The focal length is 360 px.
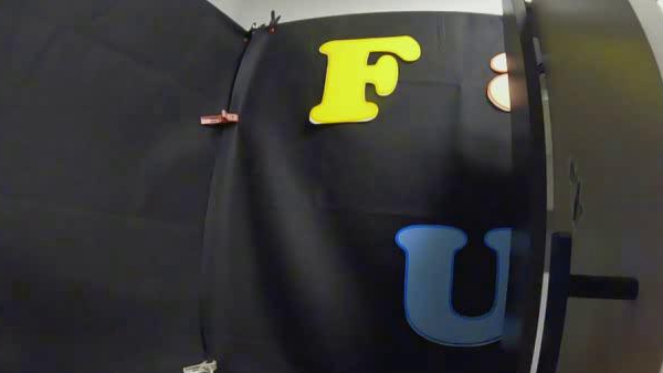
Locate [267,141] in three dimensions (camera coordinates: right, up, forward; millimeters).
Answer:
(-165, 136, 901)

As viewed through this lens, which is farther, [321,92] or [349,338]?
[321,92]

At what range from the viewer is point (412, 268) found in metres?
0.775

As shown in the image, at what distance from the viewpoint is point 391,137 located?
0.862m

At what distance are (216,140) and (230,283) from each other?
1.350 ft

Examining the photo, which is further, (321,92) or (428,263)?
(321,92)

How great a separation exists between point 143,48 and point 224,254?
1.944 feet

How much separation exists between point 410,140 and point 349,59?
33.1 cm

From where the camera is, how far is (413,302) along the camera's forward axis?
2.474 feet

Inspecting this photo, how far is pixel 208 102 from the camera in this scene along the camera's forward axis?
2.831ft

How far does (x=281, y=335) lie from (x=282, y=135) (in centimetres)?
57.2

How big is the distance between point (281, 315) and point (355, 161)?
467 millimetres

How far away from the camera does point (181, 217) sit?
0.754 metres

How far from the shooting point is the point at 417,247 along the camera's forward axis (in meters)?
0.783

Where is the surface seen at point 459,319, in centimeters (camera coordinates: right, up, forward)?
(28.9, -33.8, 71.1)

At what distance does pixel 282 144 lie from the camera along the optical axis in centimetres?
90.7

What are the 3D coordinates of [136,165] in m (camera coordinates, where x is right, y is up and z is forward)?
(-0.401, 0.070, 0.651)

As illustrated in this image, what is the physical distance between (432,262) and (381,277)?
125mm

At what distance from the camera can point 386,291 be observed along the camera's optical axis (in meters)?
0.776

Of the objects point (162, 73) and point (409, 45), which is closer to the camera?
point (162, 73)

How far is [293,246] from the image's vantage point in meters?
0.828
